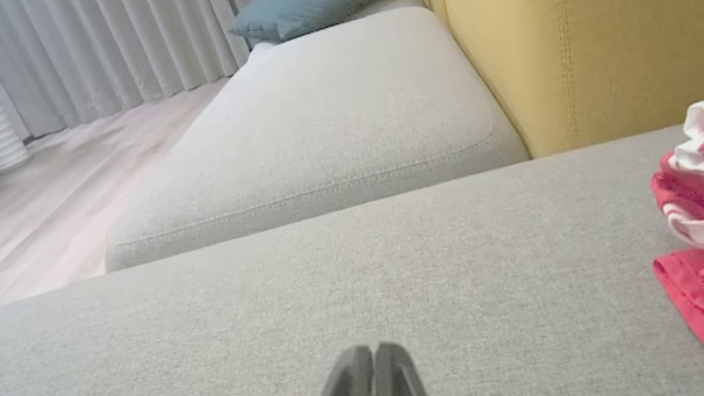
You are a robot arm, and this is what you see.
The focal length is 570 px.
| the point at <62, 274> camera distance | 165cm. |
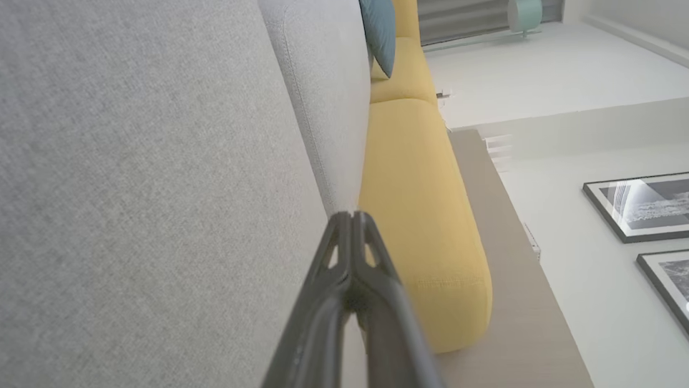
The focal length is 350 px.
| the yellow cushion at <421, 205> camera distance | 100cm. |
